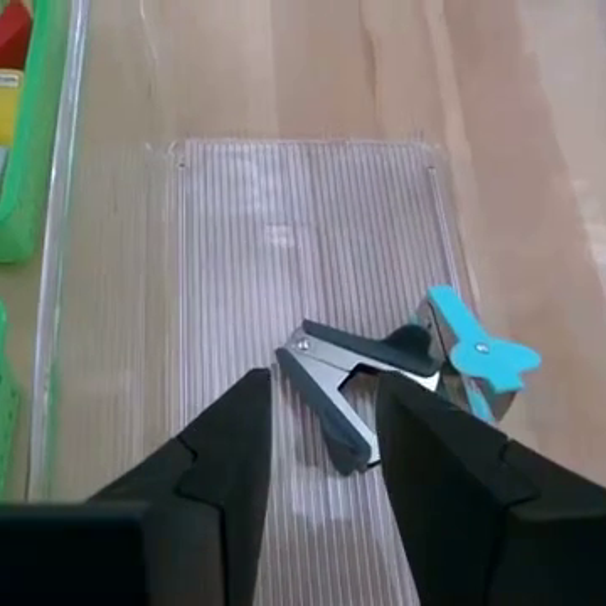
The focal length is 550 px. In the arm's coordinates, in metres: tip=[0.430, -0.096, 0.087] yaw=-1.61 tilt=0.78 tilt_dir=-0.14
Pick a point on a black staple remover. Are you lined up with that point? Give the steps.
Black staple remover: at (349, 364)
Where the gripper would land if lowered vertically: (281, 459)
Offset right in the image ≈ 0.024 m
Offset up in the image ≈ 0.032 m
Image right, in the arm's axes = (cos(yaw), sin(yaw)) = (cos(-1.61), sin(-1.61)) = (-0.039, -0.999)
Image up, in the arm's axes = (-sin(yaw), cos(yaw)) = (0.999, -0.039)
Move = offset right · image right + offset up · image up = 0.024 · (-0.039, -0.999) + 0.032 · (0.999, -0.039) = (0.031, -0.025) m
Target = tip + move = (0.430, -0.096) + (0.031, -0.025) = (0.461, -0.121) m
Distance to move = √(0.031² + (-0.025)²) = 0.040 m
Lined up (within 0.02 m)? 0.040 ≥ 0.02, so no
